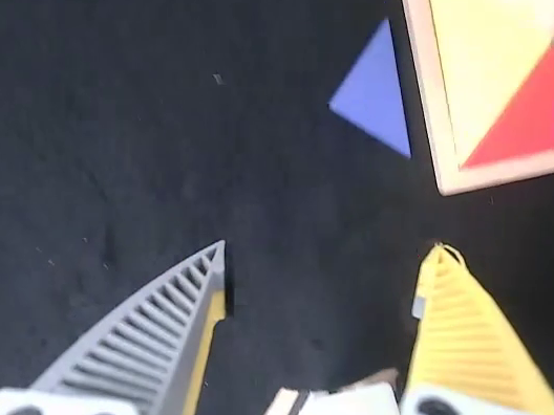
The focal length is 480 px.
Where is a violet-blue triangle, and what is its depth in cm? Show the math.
Location: (378, 94)
Edges: (331, 99), (400, 88)
Apparent size = √((400 − 331)² + (99 − 88)²) = 70 px
Physical size ≈ 3.3 cm
Depth = focal length × physical size / apparent size = 480 × 3.3 / 70 = 22.6 cm
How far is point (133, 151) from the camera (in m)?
0.246
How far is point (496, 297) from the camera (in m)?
0.252
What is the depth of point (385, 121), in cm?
22.9
